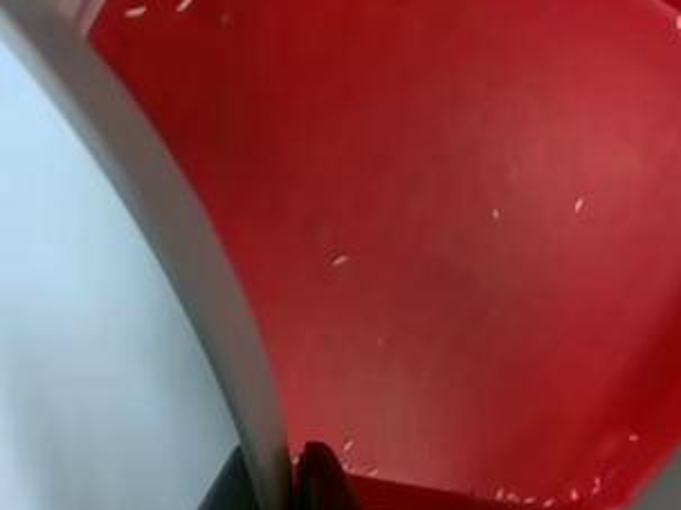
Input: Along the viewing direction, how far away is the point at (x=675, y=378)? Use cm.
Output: 43.8 cm.
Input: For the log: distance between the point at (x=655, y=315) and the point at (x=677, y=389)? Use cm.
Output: 6.3 cm.
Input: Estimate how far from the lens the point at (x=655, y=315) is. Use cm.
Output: 40.6 cm.
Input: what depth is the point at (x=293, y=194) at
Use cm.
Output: 30.1 cm.
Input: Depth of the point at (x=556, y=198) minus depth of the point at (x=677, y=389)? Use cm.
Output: -9.4 cm.
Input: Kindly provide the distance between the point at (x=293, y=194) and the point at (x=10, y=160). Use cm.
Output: 21.2 cm.
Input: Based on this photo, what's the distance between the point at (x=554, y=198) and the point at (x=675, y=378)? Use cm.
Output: 16.4 cm.
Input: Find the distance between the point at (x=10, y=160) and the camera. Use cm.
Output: 9.1 cm.
